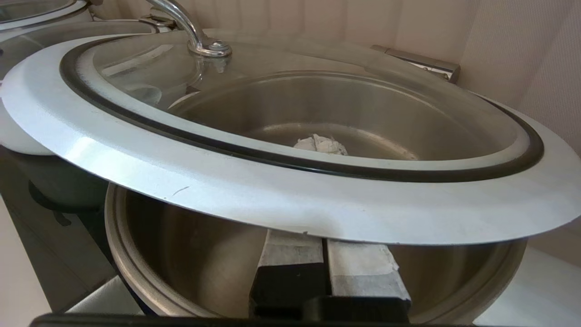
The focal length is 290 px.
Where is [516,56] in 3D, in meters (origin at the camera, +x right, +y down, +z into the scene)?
(0.224, -0.108, 0.286)

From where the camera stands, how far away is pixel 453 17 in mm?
309

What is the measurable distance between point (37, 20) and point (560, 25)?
94.2cm

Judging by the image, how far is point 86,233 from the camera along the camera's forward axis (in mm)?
325

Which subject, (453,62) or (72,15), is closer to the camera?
(453,62)

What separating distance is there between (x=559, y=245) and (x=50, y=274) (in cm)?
52.1

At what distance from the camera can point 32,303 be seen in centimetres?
26.2

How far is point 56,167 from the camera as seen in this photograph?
0.42 meters

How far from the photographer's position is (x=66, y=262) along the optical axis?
29.6 cm

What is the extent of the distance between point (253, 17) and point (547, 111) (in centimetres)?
43.6

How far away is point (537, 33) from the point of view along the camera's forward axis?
0.27 metres

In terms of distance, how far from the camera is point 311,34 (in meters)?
0.44

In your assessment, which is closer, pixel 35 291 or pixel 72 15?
pixel 35 291

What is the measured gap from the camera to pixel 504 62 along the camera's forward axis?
0.29 metres

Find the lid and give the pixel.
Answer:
(272,195)

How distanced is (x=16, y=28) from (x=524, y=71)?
932mm

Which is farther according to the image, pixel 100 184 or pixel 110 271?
pixel 100 184

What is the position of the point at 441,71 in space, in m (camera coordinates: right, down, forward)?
(0.163, -0.101, 0.315)
